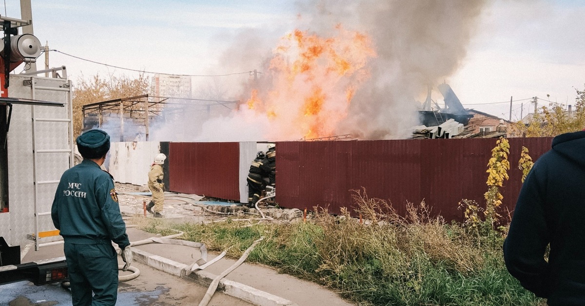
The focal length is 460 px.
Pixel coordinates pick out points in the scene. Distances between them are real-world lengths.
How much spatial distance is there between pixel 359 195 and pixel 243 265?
5016 mm

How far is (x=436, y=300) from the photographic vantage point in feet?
16.0

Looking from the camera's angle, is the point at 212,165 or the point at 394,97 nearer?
the point at 212,165

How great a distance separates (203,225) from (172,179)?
10.1 metres

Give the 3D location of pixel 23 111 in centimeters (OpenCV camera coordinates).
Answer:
(-308, -47, 521)

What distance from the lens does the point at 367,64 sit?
2383 cm

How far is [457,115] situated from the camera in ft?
97.0

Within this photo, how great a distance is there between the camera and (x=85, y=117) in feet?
130

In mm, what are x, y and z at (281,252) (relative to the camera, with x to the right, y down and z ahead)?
(-173, 1571, 7176)

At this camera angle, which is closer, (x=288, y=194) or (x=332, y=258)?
(x=332, y=258)

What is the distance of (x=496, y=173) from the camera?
7703 mm

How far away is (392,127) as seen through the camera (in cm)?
2388

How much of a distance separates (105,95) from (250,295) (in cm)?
4680

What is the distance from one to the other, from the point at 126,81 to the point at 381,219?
150ft

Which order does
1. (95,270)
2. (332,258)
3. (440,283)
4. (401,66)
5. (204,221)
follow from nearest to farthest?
(95,270), (440,283), (332,258), (204,221), (401,66)

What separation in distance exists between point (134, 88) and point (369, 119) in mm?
34246

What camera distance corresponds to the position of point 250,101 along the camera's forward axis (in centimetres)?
2897

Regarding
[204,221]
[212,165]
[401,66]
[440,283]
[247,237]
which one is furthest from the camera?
[401,66]

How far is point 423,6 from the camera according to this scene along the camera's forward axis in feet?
72.9

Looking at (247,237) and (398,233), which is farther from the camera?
(247,237)

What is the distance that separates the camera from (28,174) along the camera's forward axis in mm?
5258

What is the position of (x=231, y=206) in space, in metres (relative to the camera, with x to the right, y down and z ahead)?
(-1.85, 1.62, 13.79)

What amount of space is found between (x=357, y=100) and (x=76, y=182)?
21076mm
